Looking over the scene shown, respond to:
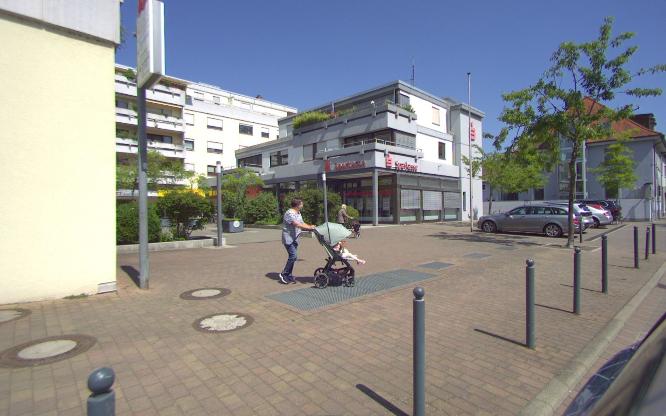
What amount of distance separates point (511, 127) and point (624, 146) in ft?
92.5

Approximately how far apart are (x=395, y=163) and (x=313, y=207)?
296 inches

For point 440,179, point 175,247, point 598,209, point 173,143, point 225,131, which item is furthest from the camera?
point 225,131

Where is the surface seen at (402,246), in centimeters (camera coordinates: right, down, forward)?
(252, 140, 1174)

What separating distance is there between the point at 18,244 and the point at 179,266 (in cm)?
338

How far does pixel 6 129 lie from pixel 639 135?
136ft

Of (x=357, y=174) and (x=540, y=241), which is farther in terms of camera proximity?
(x=357, y=174)

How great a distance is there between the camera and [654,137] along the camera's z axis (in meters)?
30.3

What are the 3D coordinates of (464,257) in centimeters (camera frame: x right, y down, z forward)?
(380, 143, 962)

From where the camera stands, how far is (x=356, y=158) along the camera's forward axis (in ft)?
71.3

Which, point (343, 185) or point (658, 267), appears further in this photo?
point (343, 185)

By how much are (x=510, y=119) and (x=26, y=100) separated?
1378cm

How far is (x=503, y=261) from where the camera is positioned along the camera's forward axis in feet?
29.4

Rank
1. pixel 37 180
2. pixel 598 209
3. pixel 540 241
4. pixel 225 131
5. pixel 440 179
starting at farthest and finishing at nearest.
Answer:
pixel 225 131, pixel 440 179, pixel 598 209, pixel 540 241, pixel 37 180

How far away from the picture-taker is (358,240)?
45.1 ft

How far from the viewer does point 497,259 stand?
30.4 ft

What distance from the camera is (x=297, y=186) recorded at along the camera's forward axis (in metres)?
26.1

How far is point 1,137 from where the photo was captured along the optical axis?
15.4ft

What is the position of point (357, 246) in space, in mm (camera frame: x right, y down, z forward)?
(975, 1398, 11756)

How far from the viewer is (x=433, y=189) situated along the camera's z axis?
82.9 feet

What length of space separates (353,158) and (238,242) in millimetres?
10277

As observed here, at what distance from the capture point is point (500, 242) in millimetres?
13142

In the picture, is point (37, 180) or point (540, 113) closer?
point (37, 180)
